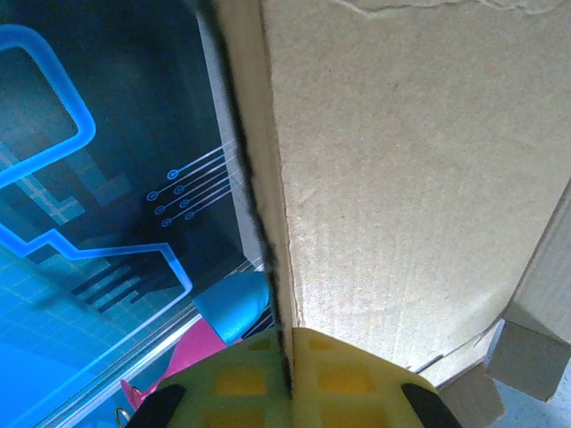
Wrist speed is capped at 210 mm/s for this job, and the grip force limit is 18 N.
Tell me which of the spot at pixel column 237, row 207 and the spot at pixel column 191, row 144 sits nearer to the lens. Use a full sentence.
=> Out of the spot at pixel column 237, row 207 and the spot at pixel column 191, row 144, closest to the camera is the spot at pixel column 191, row 144.
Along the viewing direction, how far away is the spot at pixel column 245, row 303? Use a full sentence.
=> The spot at pixel column 245, row 303 sits 46.6cm from the camera.
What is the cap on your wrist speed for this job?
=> The wrist speed is capped at 210 mm/s.
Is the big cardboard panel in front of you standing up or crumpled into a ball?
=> It is standing up as a mostly flat panel.
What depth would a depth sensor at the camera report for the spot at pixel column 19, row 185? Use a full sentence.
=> In camera coordinates, the spot at pixel column 19, row 185 has a depth of 35.7cm.
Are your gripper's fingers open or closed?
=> Nearly closed, on the cardboard
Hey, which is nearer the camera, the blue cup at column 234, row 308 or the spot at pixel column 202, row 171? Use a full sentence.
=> For the blue cup at column 234, row 308 versus the spot at pixel column 202, row 171, closer to the camera is the blue cup at column 234, row 308.
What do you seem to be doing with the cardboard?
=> Gripping its edge
